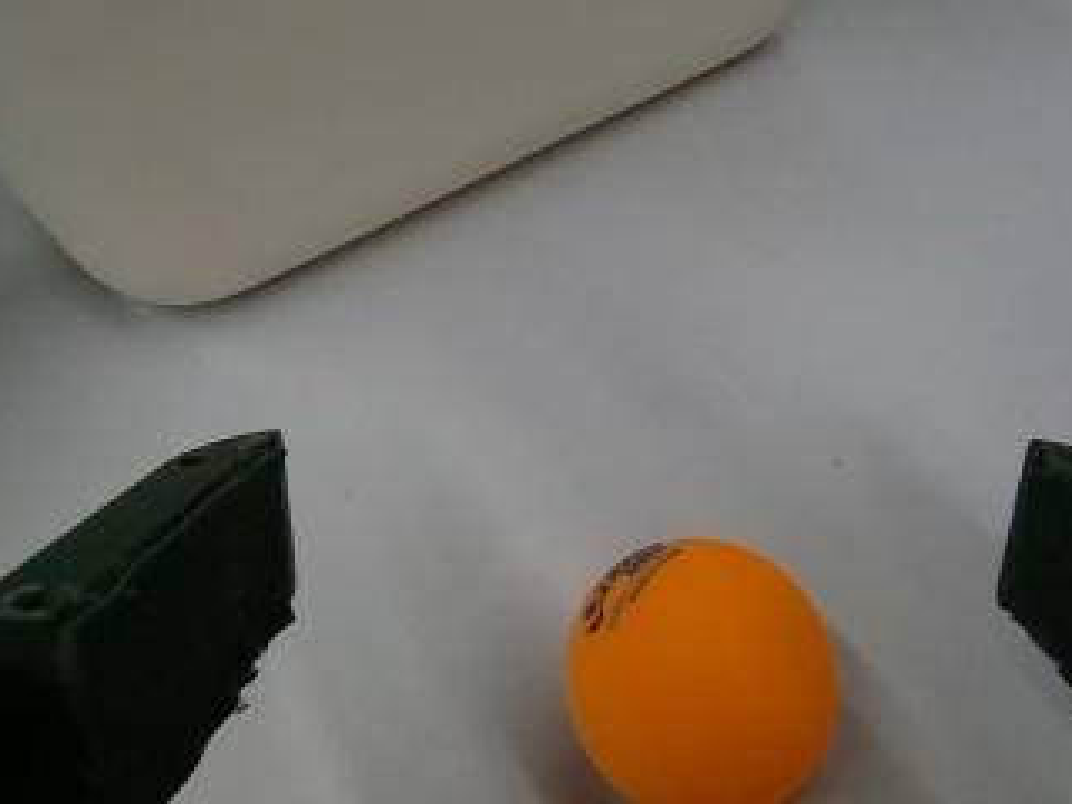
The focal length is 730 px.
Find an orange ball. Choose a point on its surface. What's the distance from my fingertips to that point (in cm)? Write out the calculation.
Where the fingertips would meet: pixel (629, 444), depth ≈ 11.2 cm
Orange ball: pixel (698, 678), depth ≈ 9.5 cm
Ahead = object depth - fingertip depth = 9.5 - 11.2 = -1.7 cm
Right of the fingertips ≈ 0.8 cm
Down from the fingertips ≈ 3.0 cm
Total distance = sqrt(ahead^2 + right^2 + down^2) = sqrt((-1.7)^2 + 0.8^2 + 3.0^2) = 3.5 cm
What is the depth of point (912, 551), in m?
0.140
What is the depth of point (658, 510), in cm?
15.1
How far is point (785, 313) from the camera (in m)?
0.181
